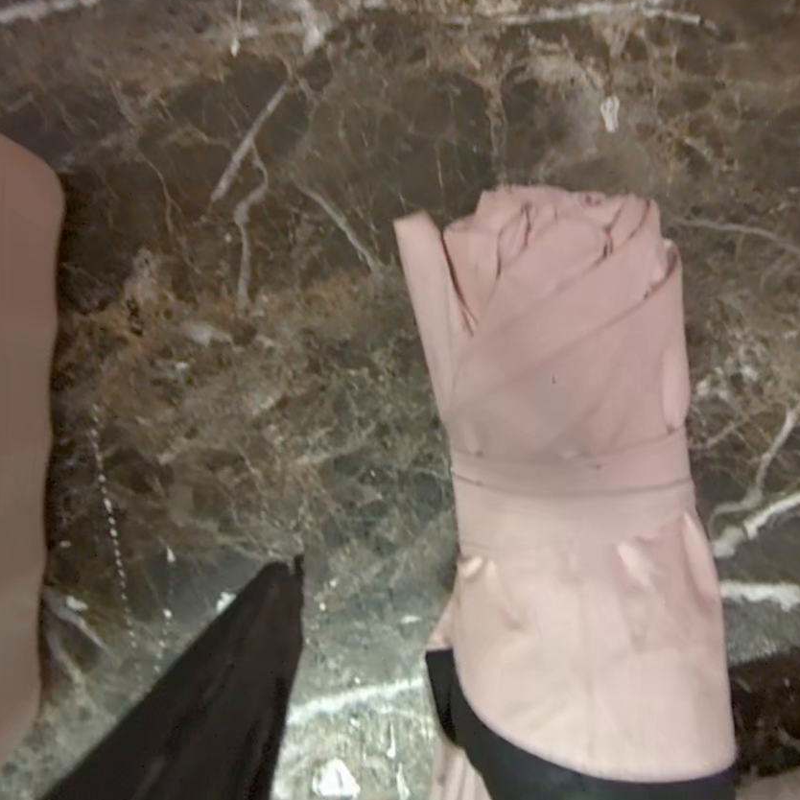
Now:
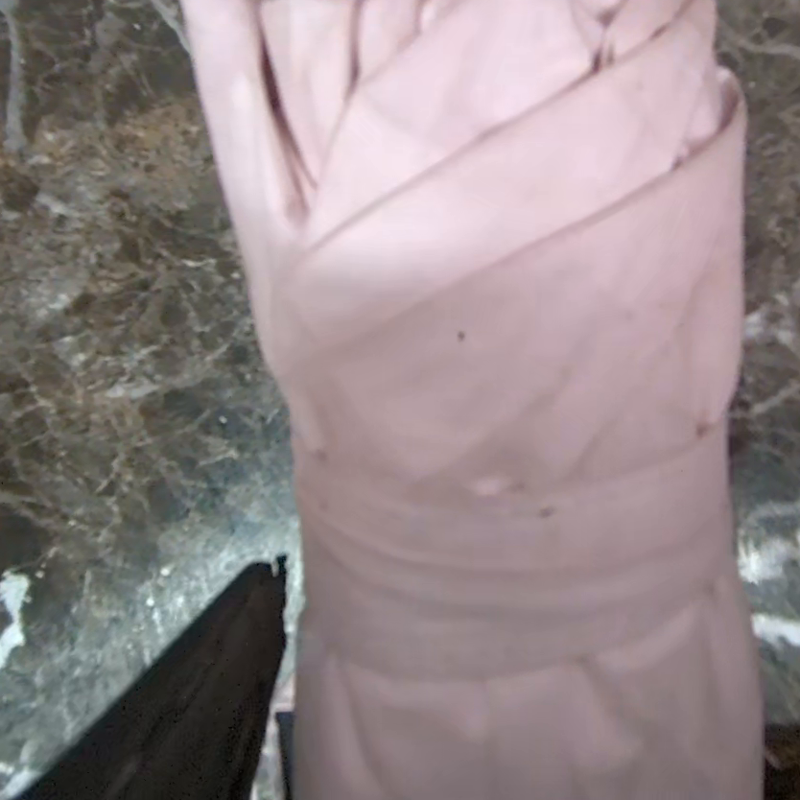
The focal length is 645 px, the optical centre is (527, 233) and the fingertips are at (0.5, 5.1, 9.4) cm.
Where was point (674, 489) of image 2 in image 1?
[659, 457]
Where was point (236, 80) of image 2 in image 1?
[433, 269]
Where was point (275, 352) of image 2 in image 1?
[450, 402]
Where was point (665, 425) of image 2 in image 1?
[652, 424]
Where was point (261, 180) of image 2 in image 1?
[448, 318]
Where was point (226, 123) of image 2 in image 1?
[425, 290]
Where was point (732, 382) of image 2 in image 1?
[687, 410]
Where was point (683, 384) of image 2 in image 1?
[659, 402]
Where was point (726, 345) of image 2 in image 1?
[681, 384]
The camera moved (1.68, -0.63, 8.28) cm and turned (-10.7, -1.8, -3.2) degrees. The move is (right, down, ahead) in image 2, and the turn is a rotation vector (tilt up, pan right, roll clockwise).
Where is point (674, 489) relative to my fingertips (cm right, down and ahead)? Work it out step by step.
In image 1: (659, 457)
Lens distortion: small, but non-square pixels can throw off triangulation
Depth ≈ 7.7 cm
Right of the camera ≈ 1.8 cm
Down from the camera ≈ 2.9 cm
From the fingertips = (right, down, depth) - fingertips = (1.8, 2.9, 7.7) - (0.5, 5.1, 9.4) = (1.3, -2.2, -1.7) cm
Would closing now pinch that exact spot? no
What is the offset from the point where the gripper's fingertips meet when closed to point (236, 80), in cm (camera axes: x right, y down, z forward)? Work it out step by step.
In image 1: (433, 269)
Lens distortion: small
Corrected for the turn = (433, 269) rotated by (10.7, 1.8, 3.2) degrees = (455, 143)
Shift in x = 455 - 236 = 219 px
Pixels from centre = 455 - 527 = -72 px
Depth = (focal length * move right - pixels from centre * move ahead) / shift = (645 * 1.68 - (-72) * 8.28) / 219 = (1083.6 - (-596.16)) / 219 = 1679.76 / 219 = 7.7 cm
Right of the camera = (x - centre x) * depth / focal length = (236 - 527) * 7.7 / 645 = -3.5 cm
Down from the camera = (y - centre y) * depth / focal length = (80 - 233) * 7.7 / 645 = -1.8 cm
From the fingertips = (right, down, depth) - fingertips = (-3.5, -1.8, 7.7) - (0.5, 5.1, 9.4) = (-4.0, -6.9, -1.7) cm
Would closing now pinch that exact spot? no
